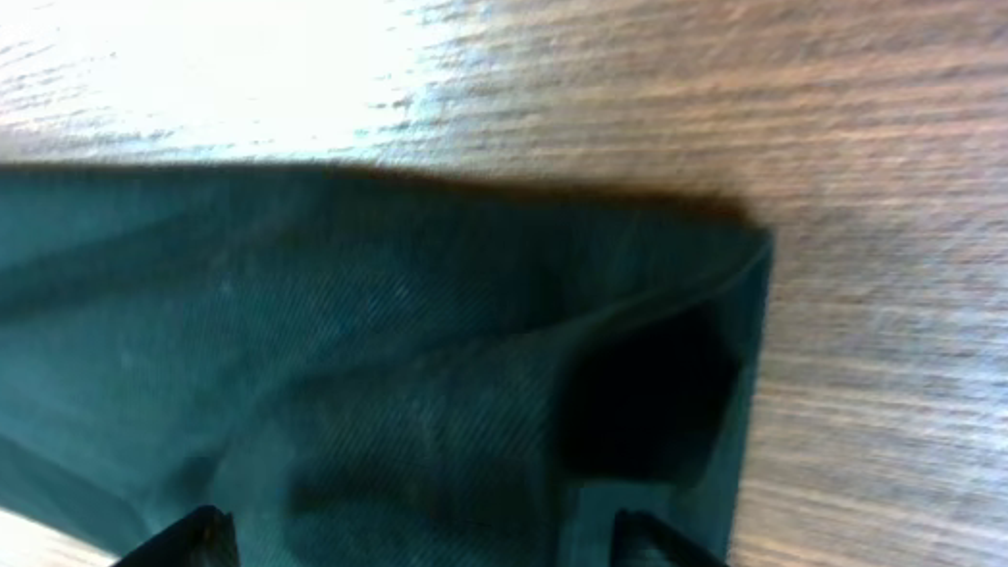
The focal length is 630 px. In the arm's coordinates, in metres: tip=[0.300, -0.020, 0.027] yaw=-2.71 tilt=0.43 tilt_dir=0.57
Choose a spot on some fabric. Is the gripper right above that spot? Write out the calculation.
Fabric: at (415, 367)
Spot straight below the gripper: (445, 500)
Gap right in the picture ≈ -0.013 m
Gap up in the picture ≈ 0.013 m
Picture right, in the arm's axes = (cos(yaw), sin(yaw)) = (cos(-2.71), sin(-2.71)) = (-0.908, -0.418)
Picture up, in the arm's axes = (-sin(yaw), cos(yaw)) = (0.418, -0.908)
Move = gap right × picture right + gap up × picture up = -0.013 × (-0.908, -0.418) + 0.013 × (0.418, -0.908) = (0.017, -0.006) m
Goal = tip + move = (0.300, -0.020) + (0.017, -0.006) = (0.317, -0.026) m
Distance to move = √(0.017² + (-0.006)²) = 0.018 m
Lined up (within 0.02 m)? 0.018 < 0.02, so yes
